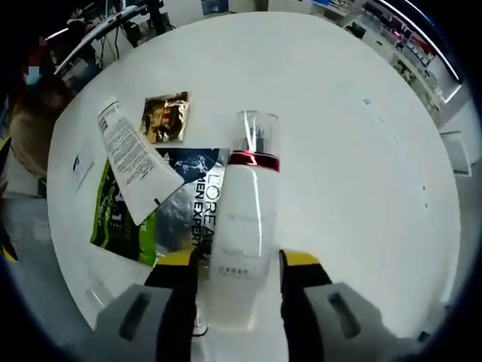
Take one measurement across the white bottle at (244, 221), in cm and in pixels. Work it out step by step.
Physical size ≈ 3.9 cm
Endpoints: (217, 217), (274, 226)
Apparent size = sqrt((274 - 217)^2 + (226 - 217)^2) = 58 px
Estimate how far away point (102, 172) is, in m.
0.142
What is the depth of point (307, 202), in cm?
13.5
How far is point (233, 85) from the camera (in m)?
0.174
